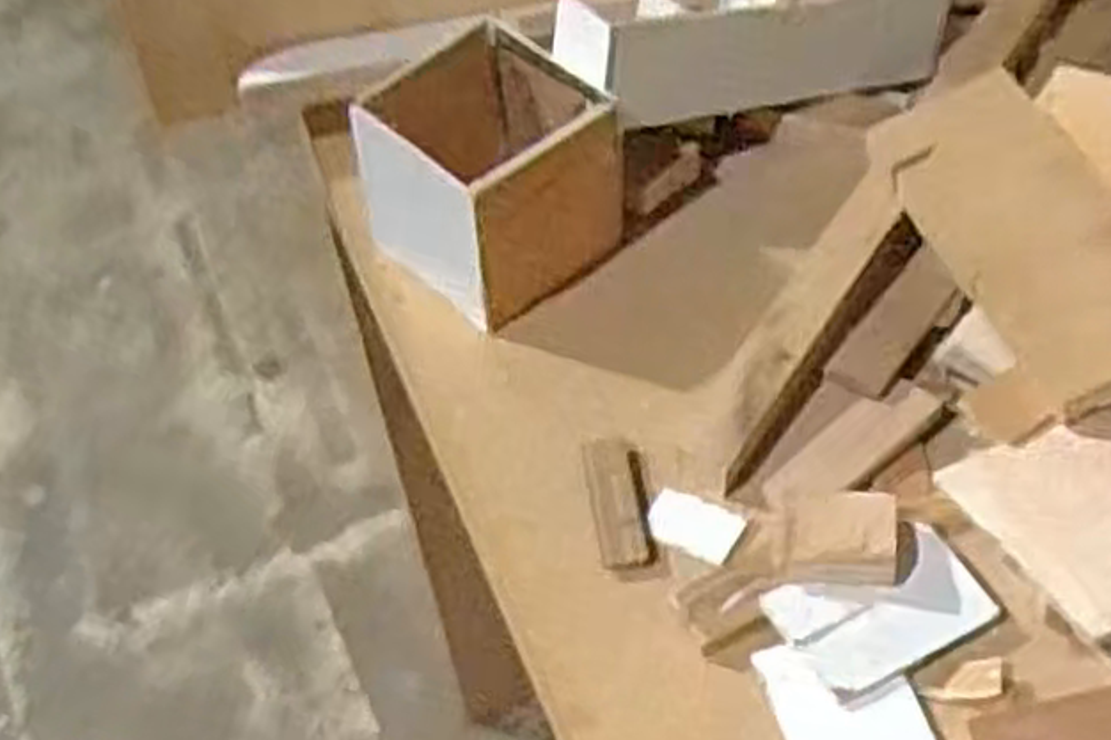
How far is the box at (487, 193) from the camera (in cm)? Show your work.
Edges: (378, 248), (611, 98)
Physical size ≈ 12.5 cm
Size in pixels = √((611 - 378)² + (248 - 98)²) = 277 px
Focal length ≈ 1310 px
Depth = focal length × physical size / size in pixels = 1310 × 12.5 / 277 = 59.1 cm
